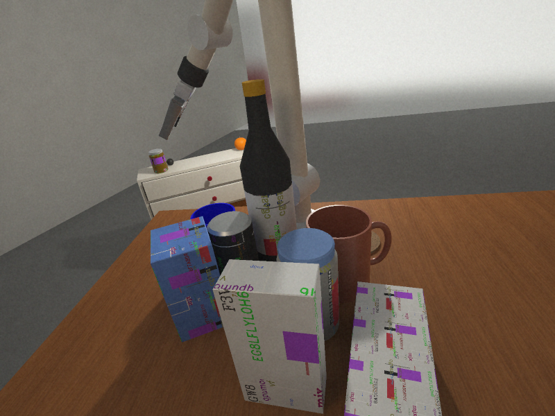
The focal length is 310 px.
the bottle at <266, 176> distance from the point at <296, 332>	22.9 cm.
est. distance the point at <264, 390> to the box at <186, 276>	15.6 cm.
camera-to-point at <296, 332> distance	26.5 cm.
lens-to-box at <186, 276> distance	37.8 cm.
